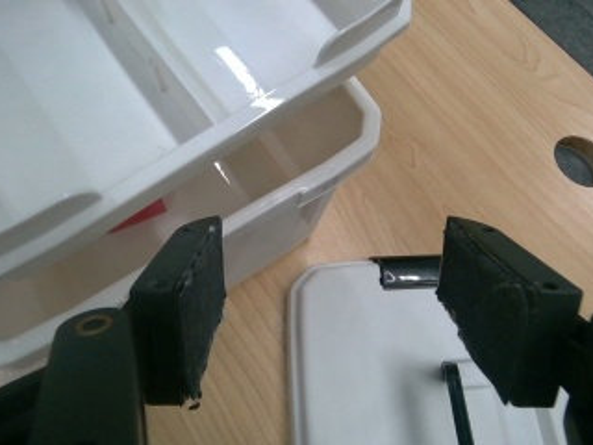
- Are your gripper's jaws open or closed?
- My gripper's jaws are open.
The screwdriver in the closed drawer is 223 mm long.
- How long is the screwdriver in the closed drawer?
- The screwdriver in the closed drawer is 223 mm long.
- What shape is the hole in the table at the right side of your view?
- The hole in the table is round.
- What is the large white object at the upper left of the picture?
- A plastic tray
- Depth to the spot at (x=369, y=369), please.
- The spot at (x=369, y=369) sits about 9.0 inches away.
